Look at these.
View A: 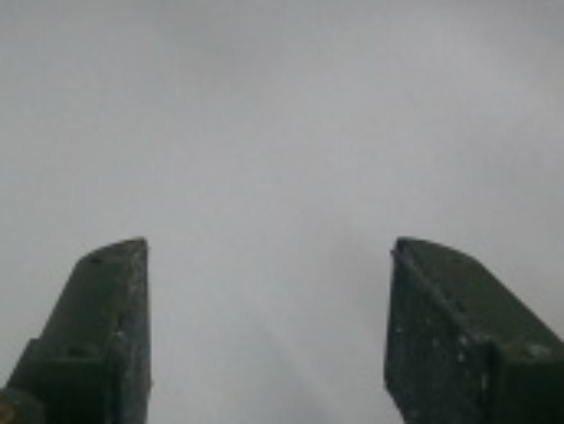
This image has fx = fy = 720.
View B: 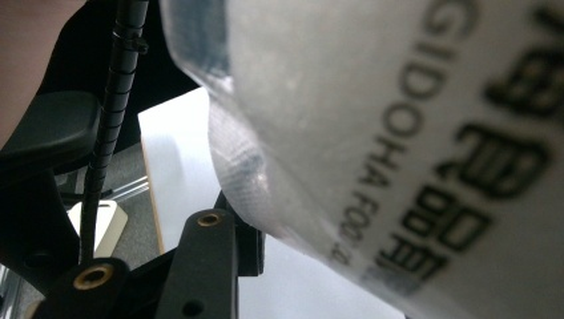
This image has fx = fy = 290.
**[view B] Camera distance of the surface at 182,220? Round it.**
25 cm

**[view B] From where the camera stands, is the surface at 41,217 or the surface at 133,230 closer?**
The surface at 41,217

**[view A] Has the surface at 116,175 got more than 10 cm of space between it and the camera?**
Yep

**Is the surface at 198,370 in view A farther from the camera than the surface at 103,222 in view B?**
Nope

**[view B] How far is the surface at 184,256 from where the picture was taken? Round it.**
7 cm

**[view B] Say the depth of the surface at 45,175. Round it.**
25 cm

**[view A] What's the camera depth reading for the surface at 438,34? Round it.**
21 cm

